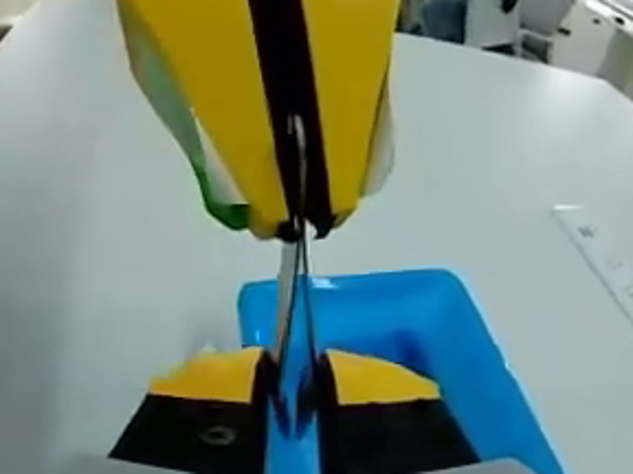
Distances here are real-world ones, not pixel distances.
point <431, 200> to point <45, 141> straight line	32.9 cm
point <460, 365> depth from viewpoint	24.3 cm
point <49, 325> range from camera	22.1 cm
